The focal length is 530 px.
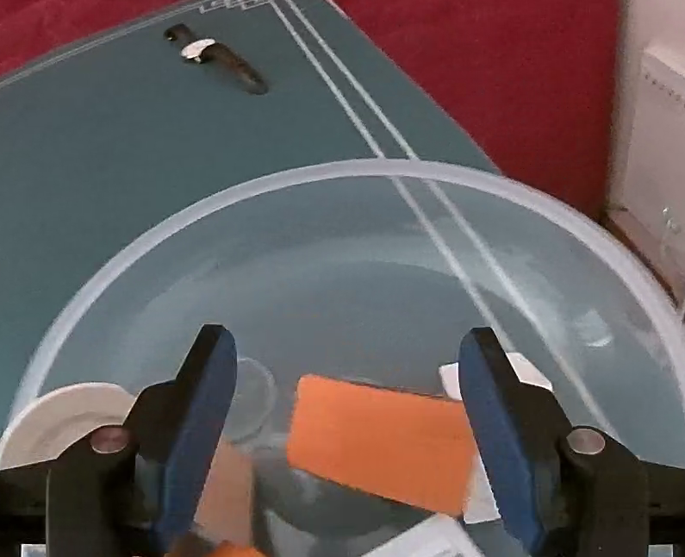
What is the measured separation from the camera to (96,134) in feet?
1.12

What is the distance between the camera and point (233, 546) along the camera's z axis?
0.443 ft

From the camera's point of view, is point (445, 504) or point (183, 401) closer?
point (183, 401)

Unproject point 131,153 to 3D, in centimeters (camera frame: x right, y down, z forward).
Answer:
(-13.6, -7.7, 31.5)

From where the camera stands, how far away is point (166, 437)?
81 millimetres

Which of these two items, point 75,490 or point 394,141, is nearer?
point 75,490

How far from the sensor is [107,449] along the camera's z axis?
0.247 feet

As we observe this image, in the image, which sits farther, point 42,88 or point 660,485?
point 42,88

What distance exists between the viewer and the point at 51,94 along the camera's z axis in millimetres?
410

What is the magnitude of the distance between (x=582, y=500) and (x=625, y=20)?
85.8 cm

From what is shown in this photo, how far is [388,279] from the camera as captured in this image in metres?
0.21

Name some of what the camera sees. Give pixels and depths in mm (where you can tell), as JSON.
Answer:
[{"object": "far-edge wristwatch", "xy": [213, 55], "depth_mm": 365}, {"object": "clear bowl", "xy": [678, 354]}]

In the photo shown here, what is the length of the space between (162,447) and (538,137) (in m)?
0.83

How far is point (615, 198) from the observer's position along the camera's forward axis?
0.92 metres

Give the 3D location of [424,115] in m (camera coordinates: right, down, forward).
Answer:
(0.046, -0.090, 0.283)

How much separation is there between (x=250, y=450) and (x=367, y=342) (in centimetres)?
5.9

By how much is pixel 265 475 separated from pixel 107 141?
0.866ft

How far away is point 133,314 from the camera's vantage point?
199 millimetres
